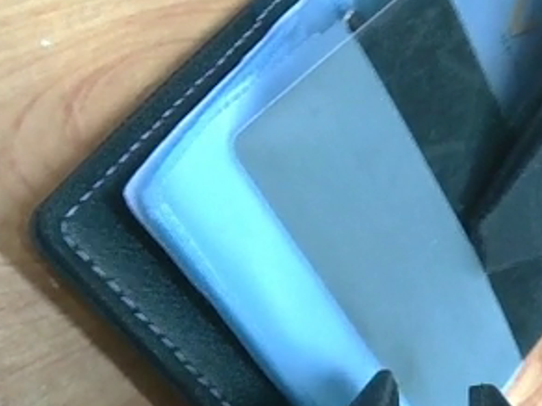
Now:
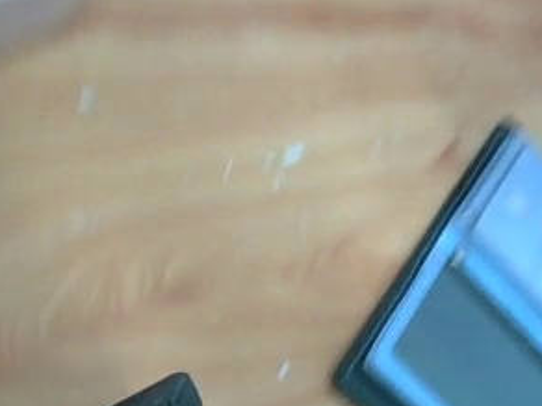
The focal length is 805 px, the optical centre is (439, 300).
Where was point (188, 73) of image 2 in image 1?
out of view
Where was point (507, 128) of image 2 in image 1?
out of view
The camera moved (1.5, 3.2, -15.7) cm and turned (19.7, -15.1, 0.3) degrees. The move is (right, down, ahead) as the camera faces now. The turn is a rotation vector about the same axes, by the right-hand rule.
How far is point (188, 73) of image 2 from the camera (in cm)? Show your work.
In image 1: out of view, so can't triangulate
Depth ≈ 26.8 cm
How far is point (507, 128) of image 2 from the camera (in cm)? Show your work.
In image 1: out of view, so can't triangulate
Depth ≈ 35.3 cm
